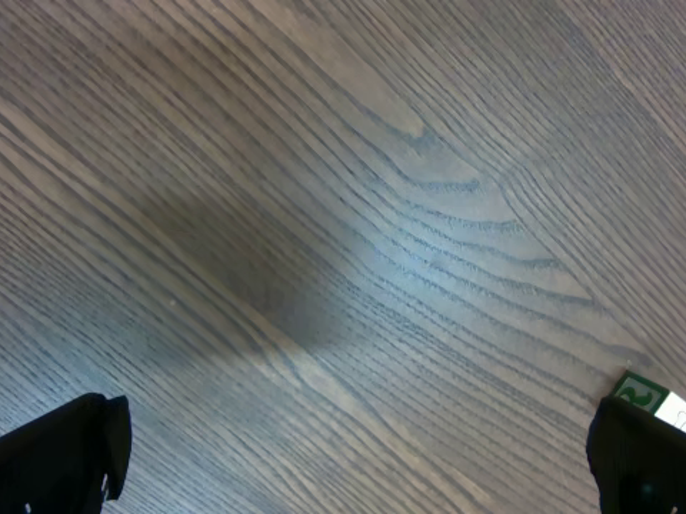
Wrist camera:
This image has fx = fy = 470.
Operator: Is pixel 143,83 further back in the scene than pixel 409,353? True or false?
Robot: false
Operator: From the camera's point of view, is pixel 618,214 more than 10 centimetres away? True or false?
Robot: true
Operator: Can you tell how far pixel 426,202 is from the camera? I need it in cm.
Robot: Somewhere near 23.5 centimetres.
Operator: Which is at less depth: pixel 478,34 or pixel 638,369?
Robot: Pixel 478,34 is the nearer one.
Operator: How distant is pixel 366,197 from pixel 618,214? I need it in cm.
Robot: They're about 14.1 centimetres apart.
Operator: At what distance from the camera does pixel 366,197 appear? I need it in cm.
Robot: The depth is 23.0 centimetres.
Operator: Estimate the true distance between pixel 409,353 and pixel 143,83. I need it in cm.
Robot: About 18.3 centimetres, straight-line.
